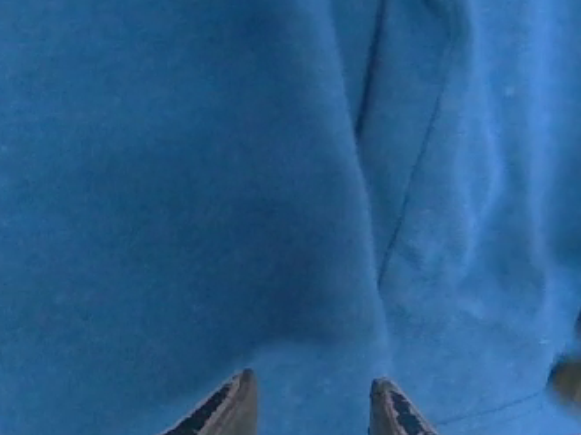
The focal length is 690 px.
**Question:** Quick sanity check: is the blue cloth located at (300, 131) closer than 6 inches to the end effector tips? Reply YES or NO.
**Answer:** YES

